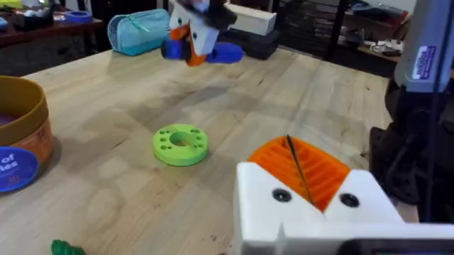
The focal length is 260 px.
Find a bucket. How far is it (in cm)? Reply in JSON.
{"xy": [25, 133], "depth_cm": 29.7}
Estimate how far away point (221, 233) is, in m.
0.317
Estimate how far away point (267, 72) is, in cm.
76.4
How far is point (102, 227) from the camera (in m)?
0.304
